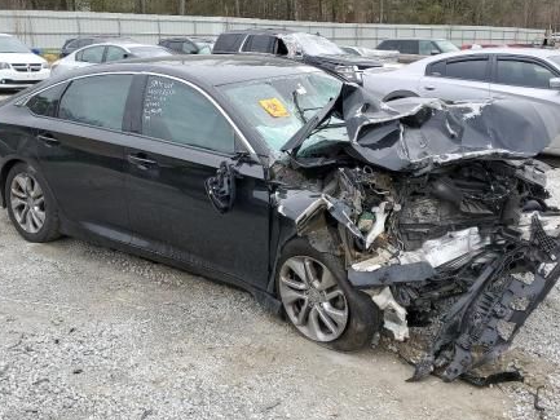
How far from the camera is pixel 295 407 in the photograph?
3269 millimetres

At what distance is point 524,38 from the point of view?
151 feet

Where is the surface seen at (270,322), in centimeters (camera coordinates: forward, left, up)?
(412, 6, -72)

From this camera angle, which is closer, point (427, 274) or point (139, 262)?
point (427, 274)

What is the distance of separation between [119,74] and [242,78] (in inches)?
39.8

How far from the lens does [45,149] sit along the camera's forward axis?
16.6 feet

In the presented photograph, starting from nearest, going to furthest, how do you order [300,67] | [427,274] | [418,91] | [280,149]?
[427,274]
[280,149]
[300,67]
[418,91]

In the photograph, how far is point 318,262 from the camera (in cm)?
368

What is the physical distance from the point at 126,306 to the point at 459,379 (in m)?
2.19

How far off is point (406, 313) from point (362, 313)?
235 mm

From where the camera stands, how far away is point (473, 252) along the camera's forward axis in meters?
3.56

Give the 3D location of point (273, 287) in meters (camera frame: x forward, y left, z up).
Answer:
(3.95, 0.04, -0.48)

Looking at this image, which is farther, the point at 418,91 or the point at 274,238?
the point at 418,91

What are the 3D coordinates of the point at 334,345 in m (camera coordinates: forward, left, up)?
(3.75, -0.31, -0.79)

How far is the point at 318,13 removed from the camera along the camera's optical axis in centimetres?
4706

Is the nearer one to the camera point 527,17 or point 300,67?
point 300,67

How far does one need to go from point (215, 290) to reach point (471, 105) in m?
2.11

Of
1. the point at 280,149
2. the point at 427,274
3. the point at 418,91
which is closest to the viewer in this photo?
the point at 427,274

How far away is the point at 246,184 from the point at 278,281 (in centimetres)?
62

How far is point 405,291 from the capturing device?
11.2 feet

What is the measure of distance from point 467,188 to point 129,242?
2382 millimetres

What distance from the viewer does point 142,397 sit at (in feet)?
10.9

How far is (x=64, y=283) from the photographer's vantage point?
470 cm
